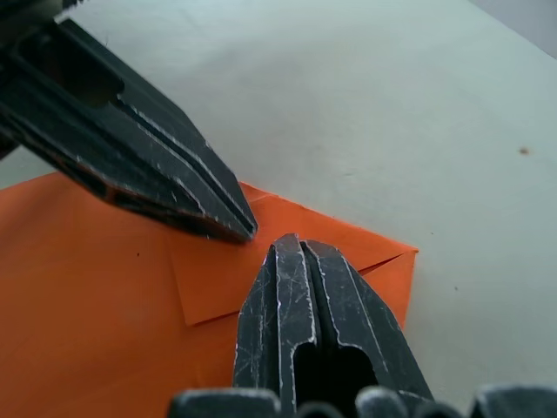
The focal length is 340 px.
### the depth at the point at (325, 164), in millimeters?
131 mm

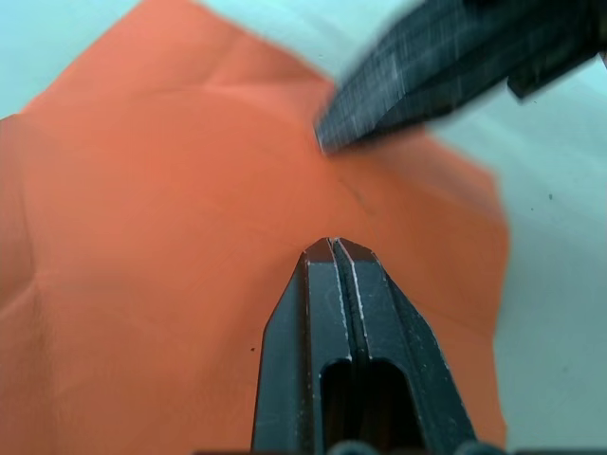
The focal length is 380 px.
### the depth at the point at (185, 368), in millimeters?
80 mm

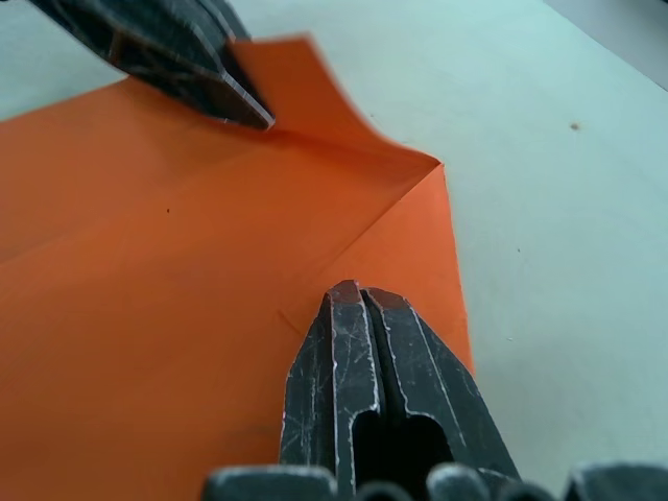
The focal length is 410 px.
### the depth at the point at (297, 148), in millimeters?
128 mm

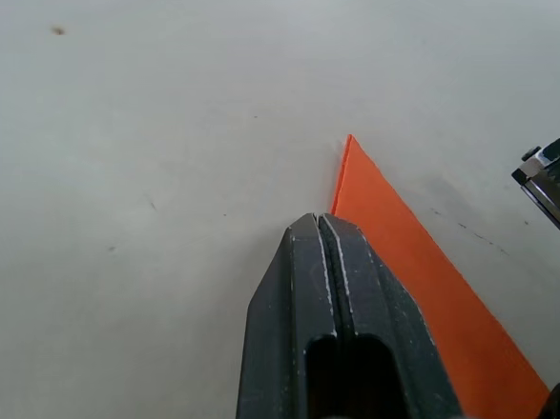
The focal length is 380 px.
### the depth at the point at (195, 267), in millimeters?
97 mm

